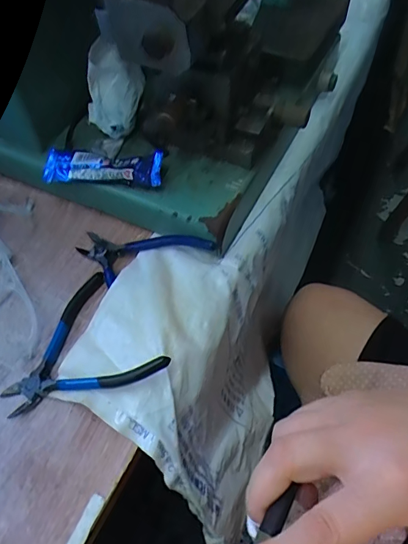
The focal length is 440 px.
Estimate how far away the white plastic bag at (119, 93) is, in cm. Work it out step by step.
Edges: (114, 43), (114, 139)
Physical size ≈ 8.5 cm
Size in pixels = 139 − 43 = 96 px
Depth = focal length × physical size ÷ size in pixels = 440 × 8.5 ÷ 96 = 39.0 cm
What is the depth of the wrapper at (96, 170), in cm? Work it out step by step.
Edges: (43, 167), (161, 170)
Physical size ≈ 10.5 cm
Size in pixels = √((161 − 43)² + (170 − 167)²) = 118 px
Depth = focal length × physical size ÷ size in pixels = 440 × 10.5 ÷ 118 = 39.2 cm
